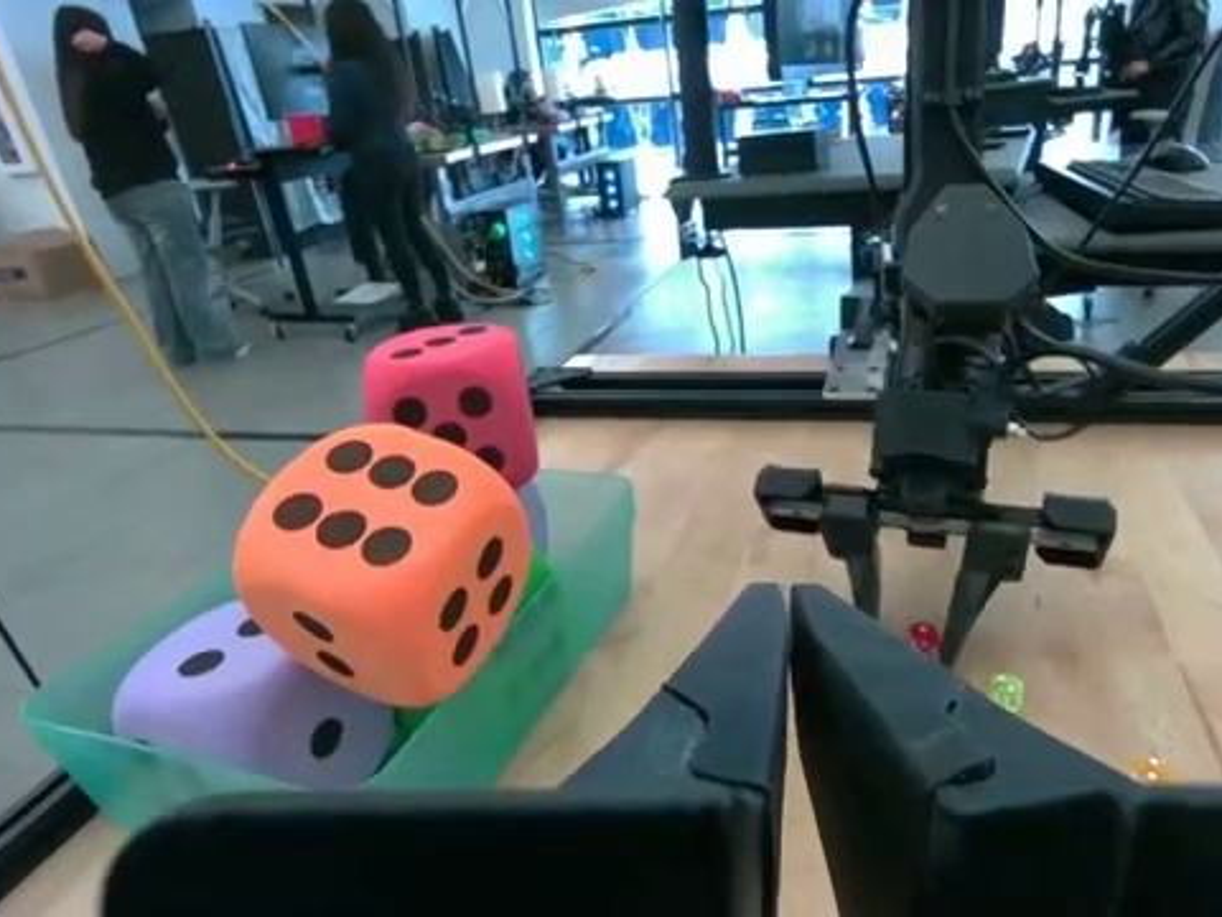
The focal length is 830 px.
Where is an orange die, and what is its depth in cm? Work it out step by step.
Position in the image: (380, 538)
Opposite edges: (260, 496), (508, 620)
Size in the image = √((508 − 260)² + (620 − 496)²) = 277 px
True size ≈ 10.1 cm
Distance from the camera = focal length × true size ÷ size in the image = 830 × 10.1 ÷ 277 = 30.3 cm
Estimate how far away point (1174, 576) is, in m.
0.476
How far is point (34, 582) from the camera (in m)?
2.164
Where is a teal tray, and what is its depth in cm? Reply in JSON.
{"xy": [136, 778], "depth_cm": 33.2}
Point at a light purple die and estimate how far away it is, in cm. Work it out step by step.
Position in the image: (222, 701)
Opposite edges: (142, 659), (389, 727)
Size in the image = √((389 − 142)² + (727 − 659)²) = 256 px
True size ≈ 10.4 cm
Distance from the camera = focal length × true size ÷ size in the image = 830 × 10.4 ÷ 256 = 33.7 cm
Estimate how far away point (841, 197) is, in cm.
105.2
